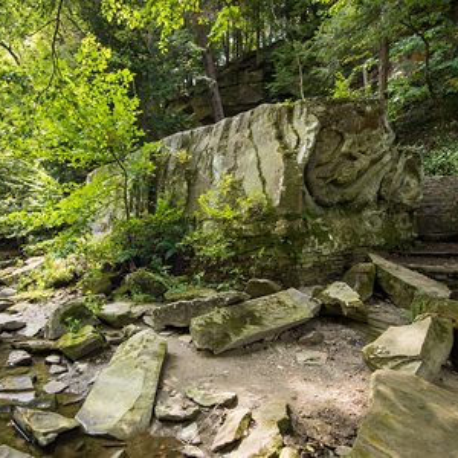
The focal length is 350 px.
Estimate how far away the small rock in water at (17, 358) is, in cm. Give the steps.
Opposite edges: (6, 359), (32, 357)
Actual size ~ 32.3 cm
Size in the image = sqrt((32 - 6)**2 + (359 - 357)**2) = 26 px
Depth = focal length * actual size / size in the image = 350 * 32.3 / 26 = 434.8 cm
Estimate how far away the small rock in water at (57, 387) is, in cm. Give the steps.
Opposite edges: (42, 387), (68, 386)
Actual size ~ 28.3 cm
Size in the image = sqrt((68 - 42)**2 + (387 - 386)**2) = 26 px
Depth = focal length * actual size / size in the image = 350 * 28.3 / 26 = 381.0 cm
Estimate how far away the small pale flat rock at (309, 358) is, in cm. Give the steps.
Opposite edges: (295, 357), (327, 357)
Actual size ~ 36.6 cm
Size in the image = 327 - 295 = 32 px
Depth = focal length * actual size / size in the image = 350 * 36.6 / 32 = 400.3 cm
